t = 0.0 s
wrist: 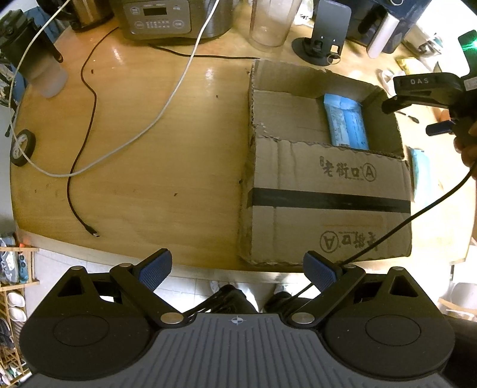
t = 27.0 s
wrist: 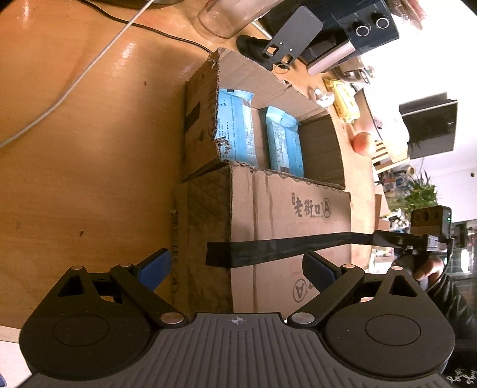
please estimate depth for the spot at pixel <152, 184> ~8.0 inches
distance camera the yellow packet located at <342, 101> ~21.0 inches
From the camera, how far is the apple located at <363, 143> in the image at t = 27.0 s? ~22.0 inches
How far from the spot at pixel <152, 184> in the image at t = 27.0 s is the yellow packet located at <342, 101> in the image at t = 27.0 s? ~22.6 inches
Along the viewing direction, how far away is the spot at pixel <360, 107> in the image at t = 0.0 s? ~13.0 inches
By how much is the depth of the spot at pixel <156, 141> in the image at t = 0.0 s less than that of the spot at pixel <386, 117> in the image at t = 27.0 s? 9.1 inches
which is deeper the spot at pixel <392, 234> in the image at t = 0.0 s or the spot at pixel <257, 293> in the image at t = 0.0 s the spot at pixel <257, 293> in the image at t = 0.0 s
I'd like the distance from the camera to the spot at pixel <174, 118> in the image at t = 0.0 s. ~12.4 inches
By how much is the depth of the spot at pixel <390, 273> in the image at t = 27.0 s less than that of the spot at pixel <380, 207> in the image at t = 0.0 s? 6.0 inches
